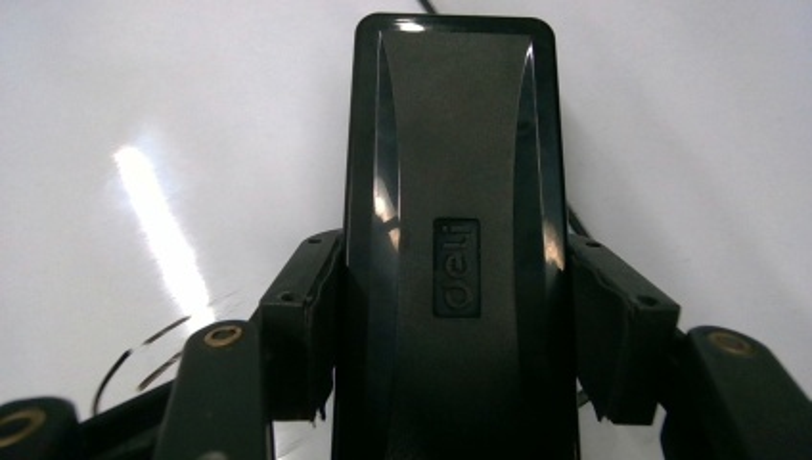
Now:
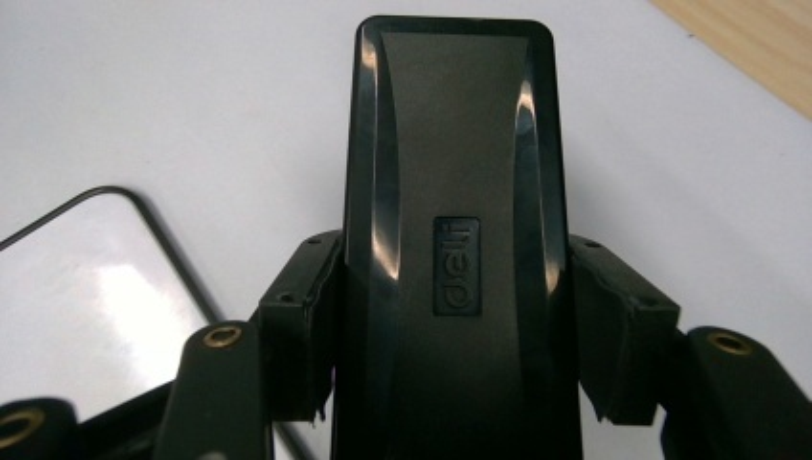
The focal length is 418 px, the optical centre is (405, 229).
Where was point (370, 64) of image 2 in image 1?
moved
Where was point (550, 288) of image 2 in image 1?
moved
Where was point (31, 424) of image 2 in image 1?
on the gripper
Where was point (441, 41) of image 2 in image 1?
moved
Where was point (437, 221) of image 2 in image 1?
moved
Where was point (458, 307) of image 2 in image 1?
moved
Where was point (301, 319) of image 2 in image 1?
on the gripper
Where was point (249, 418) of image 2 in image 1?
on the gripper
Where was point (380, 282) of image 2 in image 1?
moved
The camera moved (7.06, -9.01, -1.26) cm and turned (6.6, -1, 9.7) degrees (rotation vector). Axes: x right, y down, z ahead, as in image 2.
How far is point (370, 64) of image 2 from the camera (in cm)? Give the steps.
Match in image 1: it moved, so can't triangulate
Estimated depth: about 8.6 cm
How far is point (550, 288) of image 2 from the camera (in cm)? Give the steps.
Match in image 1: it moved, so can't triangulate
Estimated depth: about 7.6 cm
